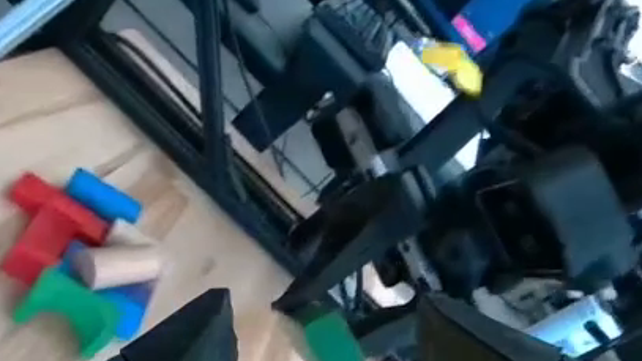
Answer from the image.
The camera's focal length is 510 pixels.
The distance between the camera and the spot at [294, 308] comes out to 21.0 centimeters.
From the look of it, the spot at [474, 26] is 92.9 centimeters from the camera.
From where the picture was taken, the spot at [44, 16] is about 47.6 centimeters away.
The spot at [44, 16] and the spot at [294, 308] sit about 42.2 centimeters from each other.
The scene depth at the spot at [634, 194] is 25.0 centimeters.
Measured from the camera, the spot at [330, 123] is 27.6 centimeters away.
